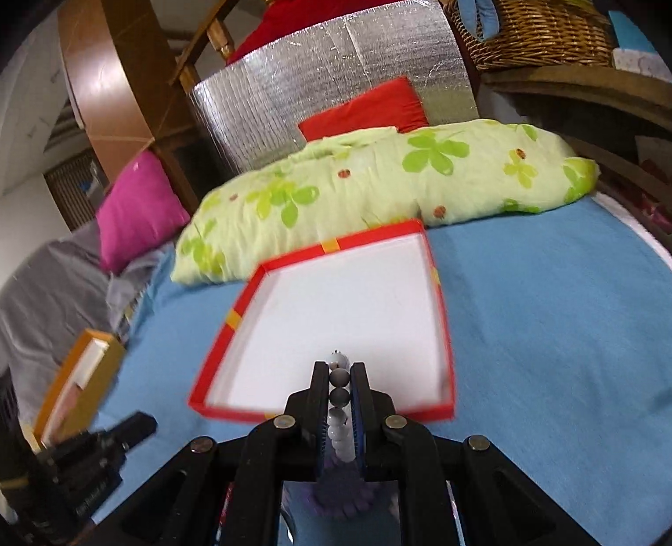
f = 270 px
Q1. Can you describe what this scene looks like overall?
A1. A black gripper holding a string of round grey beads is over a surface covered in blue cloth. In front of it is a white square tray with a red and yellow border, and behind that lies a long pale bedding piece with a green flower pattern. Red and pink cushions, a shiny silver sheet and a wicker basket are also around.

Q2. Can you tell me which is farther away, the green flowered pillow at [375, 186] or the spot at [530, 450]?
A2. the green flowered pillow at [375, 186]

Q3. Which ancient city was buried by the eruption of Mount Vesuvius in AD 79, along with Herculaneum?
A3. It was the Roman city of Pompeii.

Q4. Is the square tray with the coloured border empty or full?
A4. The part of the tray that can be seen is empty.

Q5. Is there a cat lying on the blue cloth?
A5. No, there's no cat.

